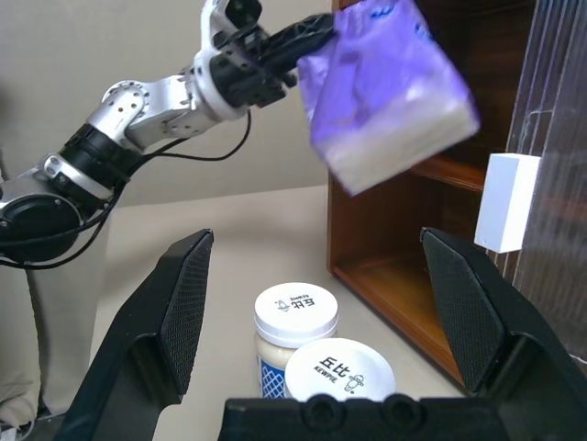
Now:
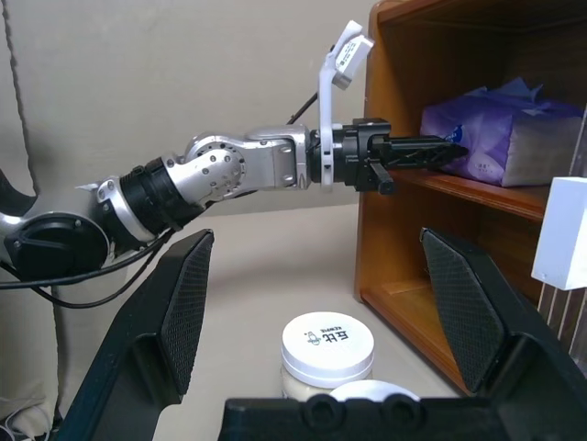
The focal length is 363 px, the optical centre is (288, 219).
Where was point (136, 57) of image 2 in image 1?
[105, 40]
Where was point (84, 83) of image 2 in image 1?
[52, 67]
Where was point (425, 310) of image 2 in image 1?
[391, 282]
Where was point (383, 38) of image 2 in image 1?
hidden
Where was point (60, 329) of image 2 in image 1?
[40, 318]
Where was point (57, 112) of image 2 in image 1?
[24, 97]
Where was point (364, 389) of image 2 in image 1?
[328, 346]
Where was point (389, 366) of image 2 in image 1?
[358, 333]
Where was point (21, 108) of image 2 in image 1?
out of view
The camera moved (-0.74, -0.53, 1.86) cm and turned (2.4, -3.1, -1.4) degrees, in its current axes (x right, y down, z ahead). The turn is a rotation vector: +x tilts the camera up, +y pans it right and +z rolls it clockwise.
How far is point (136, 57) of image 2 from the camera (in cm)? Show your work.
In image 1: (105, 40)
Lens distortion: small
Corrected for the turn = (105, 40) rotated by (-2.4, 3.1, 1.4) degrees = (136, 59)
Shift in y = 59 − 57 = 2 px, too small to triangulate
Depth by eye ≈ 86.5 cm
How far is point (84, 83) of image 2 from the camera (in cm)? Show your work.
In image 1: (52, 67)
Lens distortion: small
Corrected for the turn = (52, 67) rotated by (-2.4, 3.1, 1.4) degrees = (86, 84)
Shift in x = 86 − 84 = 2 px, too small to triangulate
Depth by eye ≈ 85.4 cm
